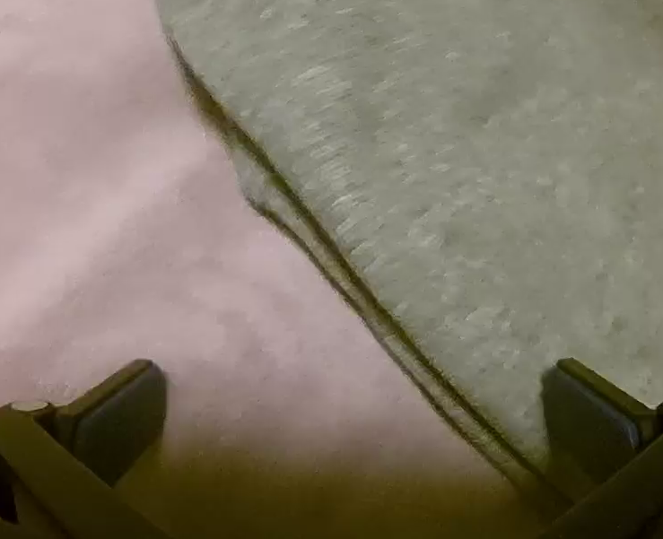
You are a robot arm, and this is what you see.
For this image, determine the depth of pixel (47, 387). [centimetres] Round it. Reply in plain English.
The camera sees pixel (47, 387) at a depth of 15 centimetres.
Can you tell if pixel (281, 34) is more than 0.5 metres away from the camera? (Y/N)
N
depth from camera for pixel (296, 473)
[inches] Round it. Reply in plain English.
Looking through the camera, pixel (296, 473) is about 6 inches away.
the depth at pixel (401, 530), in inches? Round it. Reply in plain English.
The camera sees pixel (401, 530) at a depth of 6 inches.
